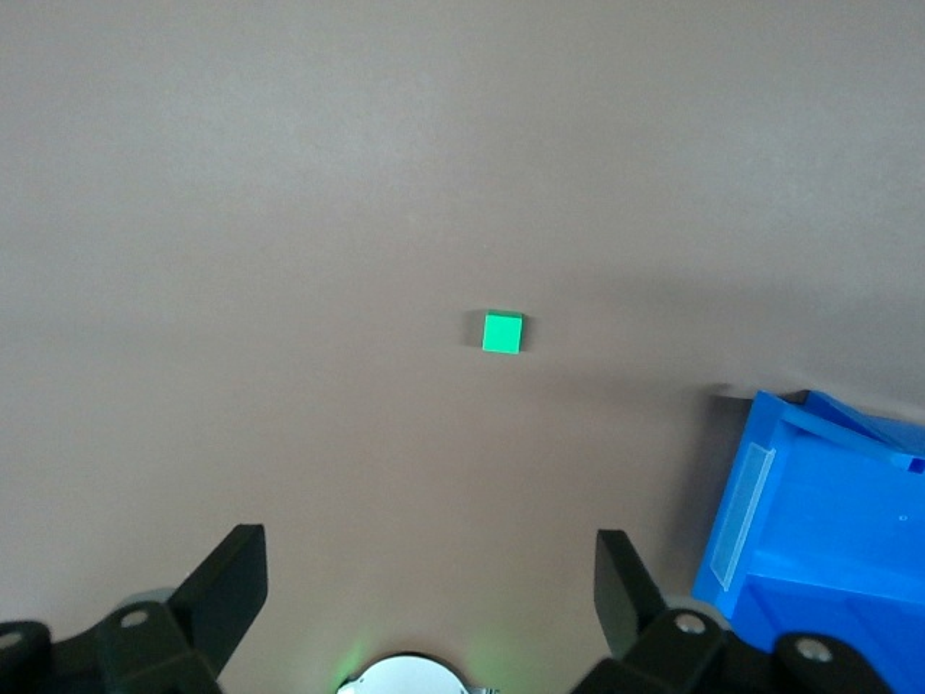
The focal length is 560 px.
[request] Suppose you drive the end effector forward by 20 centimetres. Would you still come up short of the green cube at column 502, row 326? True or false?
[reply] true
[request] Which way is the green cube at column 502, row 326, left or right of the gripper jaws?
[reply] right
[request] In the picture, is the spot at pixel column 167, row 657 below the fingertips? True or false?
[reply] true
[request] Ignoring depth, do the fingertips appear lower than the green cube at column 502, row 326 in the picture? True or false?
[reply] true
